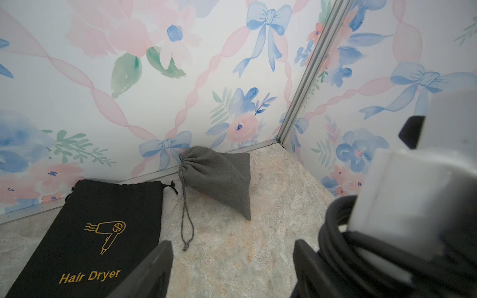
Q: Is the gap between the fingertips and the grey drawstring pouch near 219,181 smaller than 17 centimetres?
A: No
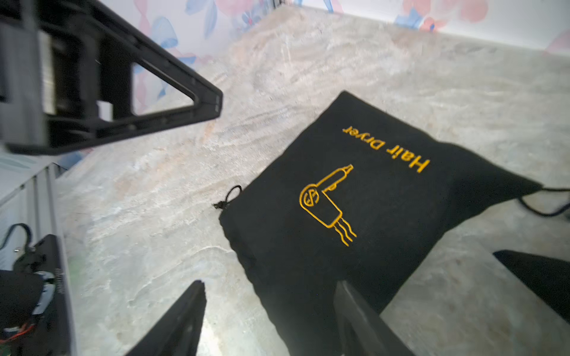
Q: Is the gap between the fingertips and the pouch near 355,216 smaller than 9 centimetres?
A: No
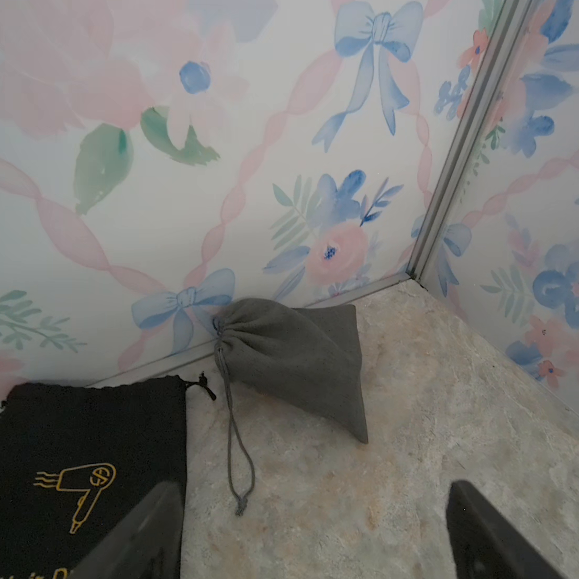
Q: Is the gap between the fingertips and the grey pouch near 294,357 smaller than 70 centimetres?
A: Yes
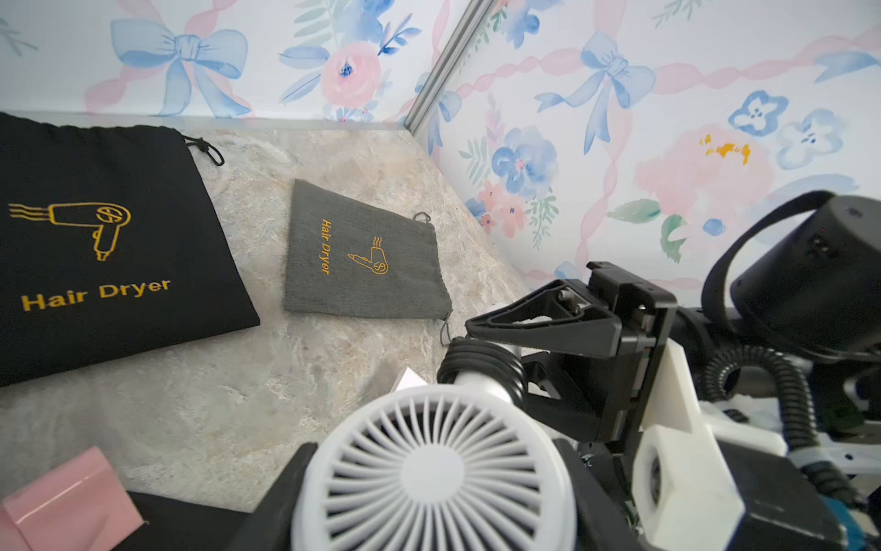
Q: Is the gap between the fingertips and the pink hair dryer near 71,496 smaller than 10 centimetres?
A: No
